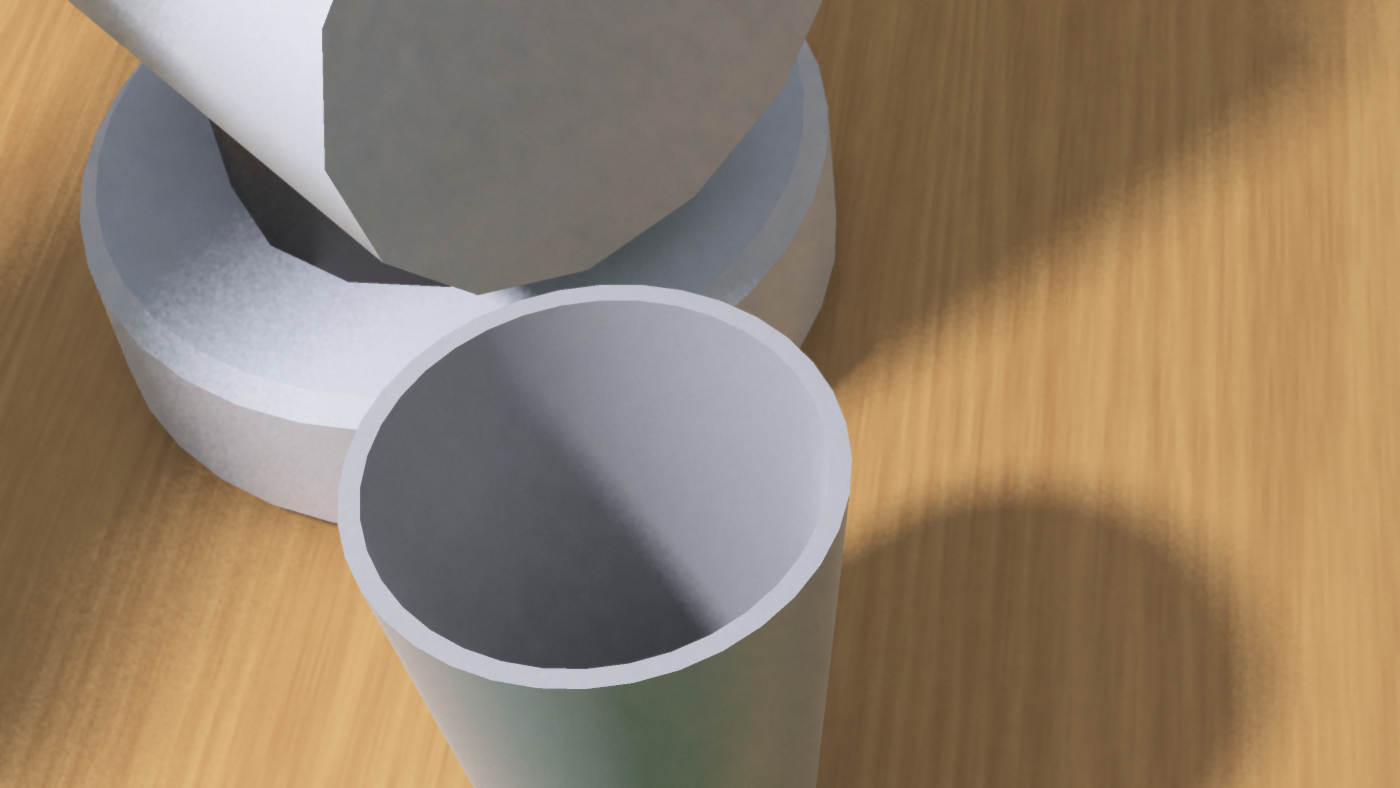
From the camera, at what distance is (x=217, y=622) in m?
0.430

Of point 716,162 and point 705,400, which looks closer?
point 705,400

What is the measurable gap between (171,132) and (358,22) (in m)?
0.126

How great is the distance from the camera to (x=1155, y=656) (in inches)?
16.02

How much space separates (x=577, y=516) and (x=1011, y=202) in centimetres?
13.5

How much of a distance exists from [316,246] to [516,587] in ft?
0.266

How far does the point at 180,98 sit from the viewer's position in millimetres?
467

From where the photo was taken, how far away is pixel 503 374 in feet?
1.177

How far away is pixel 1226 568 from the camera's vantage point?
0.417 metres

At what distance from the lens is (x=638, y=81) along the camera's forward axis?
0.393 meters

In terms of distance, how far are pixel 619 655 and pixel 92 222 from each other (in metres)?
0.129

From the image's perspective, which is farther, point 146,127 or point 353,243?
point 146,127

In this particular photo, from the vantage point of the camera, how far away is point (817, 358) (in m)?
0.456

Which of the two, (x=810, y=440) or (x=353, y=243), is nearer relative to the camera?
(x=810, y=440)

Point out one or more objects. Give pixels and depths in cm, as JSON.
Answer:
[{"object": "cup", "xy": [608, 541], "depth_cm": 38.6}]

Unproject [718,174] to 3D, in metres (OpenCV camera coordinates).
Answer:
(0.003, -0.038, 0.440)

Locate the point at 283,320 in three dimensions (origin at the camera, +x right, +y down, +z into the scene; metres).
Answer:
(-0.071, -0.013, 0.427)

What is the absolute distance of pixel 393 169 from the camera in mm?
366
